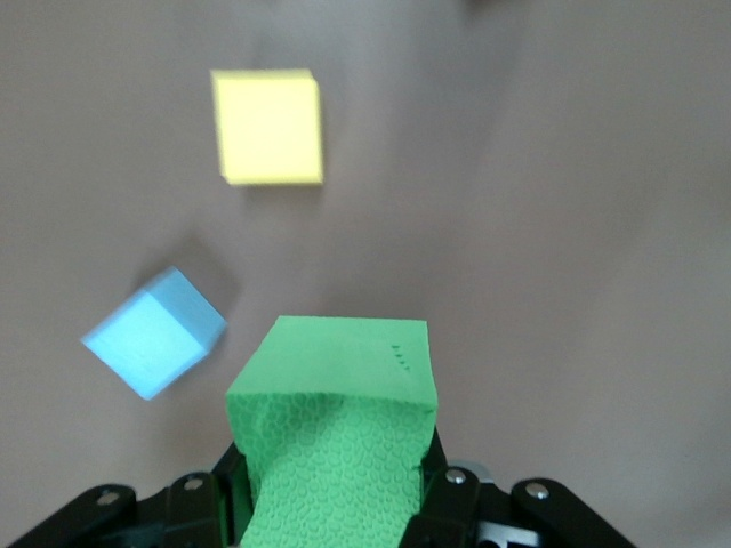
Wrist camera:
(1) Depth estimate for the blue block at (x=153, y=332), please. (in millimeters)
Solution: The camera is 307 mm from the blue block at (x=153, y=332).
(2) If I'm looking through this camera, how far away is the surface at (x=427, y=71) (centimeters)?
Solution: Roughly 32.3 cm.
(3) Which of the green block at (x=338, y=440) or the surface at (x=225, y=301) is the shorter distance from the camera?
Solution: Pretty sure it's the green block at (x=338, y=440).
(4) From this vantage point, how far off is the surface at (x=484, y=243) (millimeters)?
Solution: The depth is 360 mm.
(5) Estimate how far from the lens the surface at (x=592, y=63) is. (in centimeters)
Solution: Depth: 32.9 cm.
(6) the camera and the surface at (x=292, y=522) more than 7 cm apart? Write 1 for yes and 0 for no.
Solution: 1
